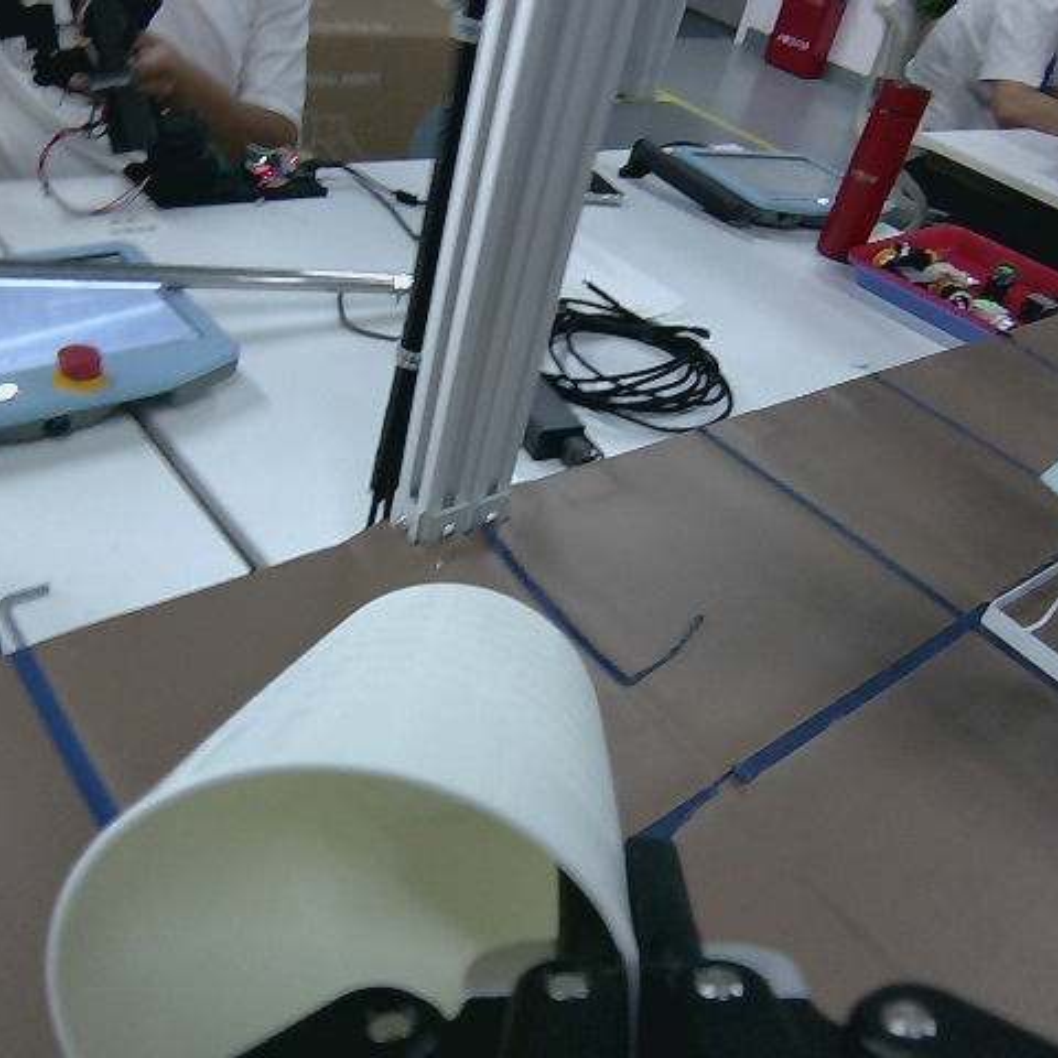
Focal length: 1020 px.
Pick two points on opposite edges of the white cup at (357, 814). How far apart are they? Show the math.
Real span ≈ 7.4 cm
Endpoints: (75, 867), (606, 769)
Span in pixels = √((606 − 75)² + (867 − 769)²) = 540 px
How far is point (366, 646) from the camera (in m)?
0.159
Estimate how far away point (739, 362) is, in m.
1.055
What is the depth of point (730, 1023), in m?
0.107
